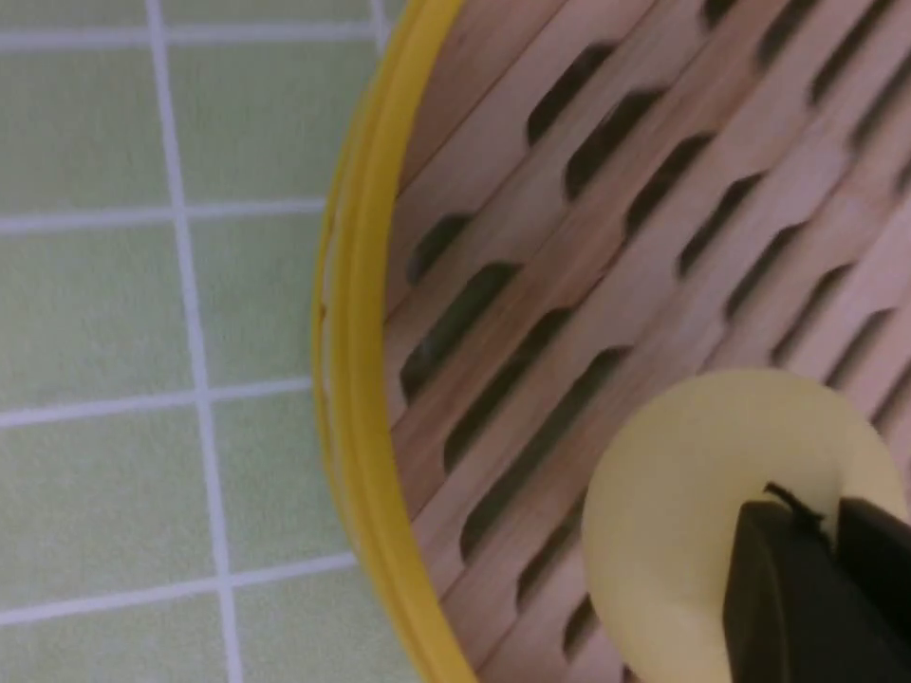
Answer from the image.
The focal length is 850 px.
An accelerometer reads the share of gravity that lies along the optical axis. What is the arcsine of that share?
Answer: approx. 76 deg
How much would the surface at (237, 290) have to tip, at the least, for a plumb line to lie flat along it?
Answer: approx. 90 deg
